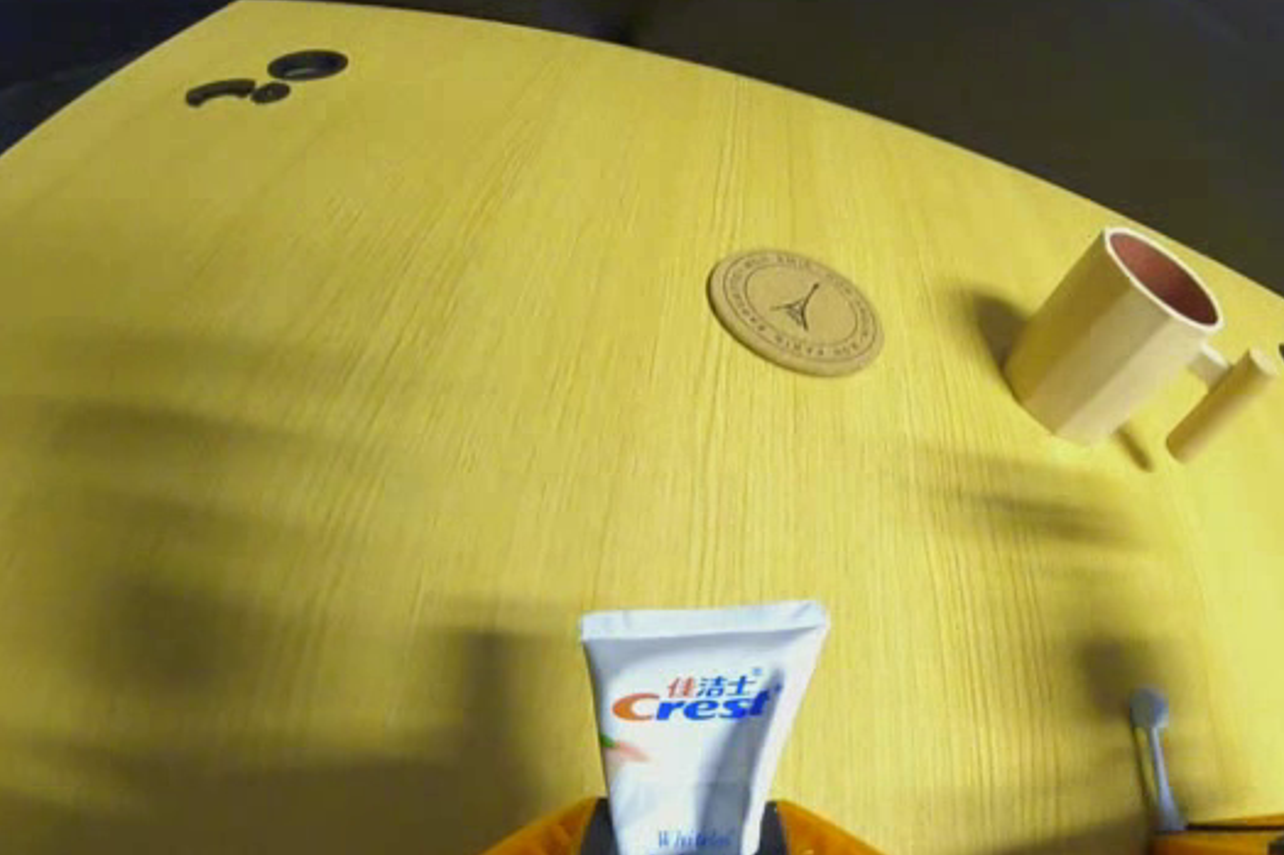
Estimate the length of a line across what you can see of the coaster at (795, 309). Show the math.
Real size ≈ 9.4 cm
Edges: (711, 270), (878, 353)
Size in pixels = sqrt((878 - 711)^2 + (353 - 270)^2) = 186 px
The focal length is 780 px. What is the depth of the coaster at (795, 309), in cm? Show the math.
Distance = focal length * real size / size in pixels = 780 * 9.4 / 186 = 39.4 cm
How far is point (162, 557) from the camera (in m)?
0.211
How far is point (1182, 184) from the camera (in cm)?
53.5
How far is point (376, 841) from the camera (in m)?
0.185
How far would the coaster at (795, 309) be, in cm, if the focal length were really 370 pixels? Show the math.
Distance = focal length * real size / size in pixels = 370 * 9.4 / 186 = 18.7 cm
